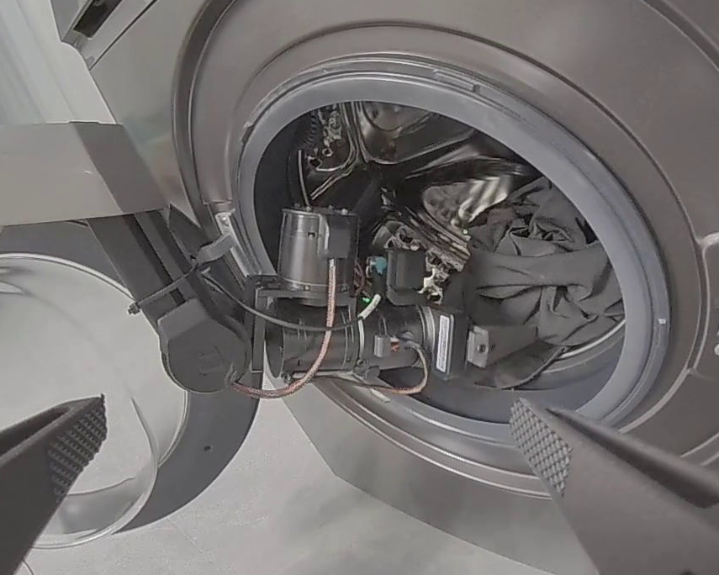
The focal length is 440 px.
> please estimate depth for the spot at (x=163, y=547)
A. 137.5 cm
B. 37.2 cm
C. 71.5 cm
C
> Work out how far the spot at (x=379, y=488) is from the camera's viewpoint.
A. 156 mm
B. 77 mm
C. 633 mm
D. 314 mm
C
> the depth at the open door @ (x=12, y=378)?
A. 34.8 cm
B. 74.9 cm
A
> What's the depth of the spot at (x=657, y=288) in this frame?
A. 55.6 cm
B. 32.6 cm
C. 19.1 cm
C
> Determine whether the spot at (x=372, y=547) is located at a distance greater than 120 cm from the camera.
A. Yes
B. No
B
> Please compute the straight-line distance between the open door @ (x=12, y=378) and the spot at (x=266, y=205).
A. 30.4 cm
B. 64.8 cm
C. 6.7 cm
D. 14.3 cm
A
